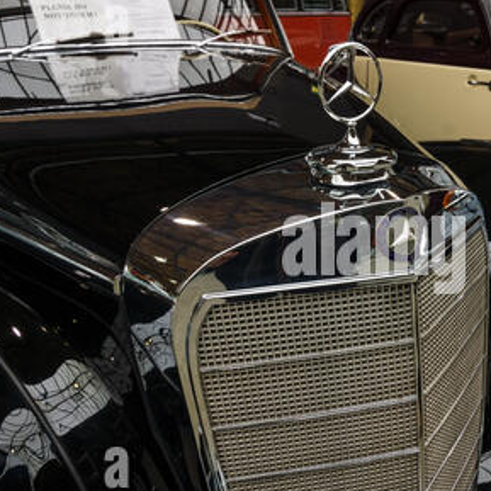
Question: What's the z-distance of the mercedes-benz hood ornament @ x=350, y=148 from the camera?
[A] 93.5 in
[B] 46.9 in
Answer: [B]

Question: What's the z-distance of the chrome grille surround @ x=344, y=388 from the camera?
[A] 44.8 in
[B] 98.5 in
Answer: [A]

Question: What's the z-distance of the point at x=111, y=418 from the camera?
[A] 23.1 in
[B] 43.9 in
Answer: [B]

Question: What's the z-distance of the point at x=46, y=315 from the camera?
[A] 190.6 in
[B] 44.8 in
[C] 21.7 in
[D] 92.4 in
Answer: [B]

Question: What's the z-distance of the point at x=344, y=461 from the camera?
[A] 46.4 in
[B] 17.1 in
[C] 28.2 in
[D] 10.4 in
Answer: [A]

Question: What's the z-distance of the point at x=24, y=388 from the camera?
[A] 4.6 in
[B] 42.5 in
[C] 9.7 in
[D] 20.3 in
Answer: [B]

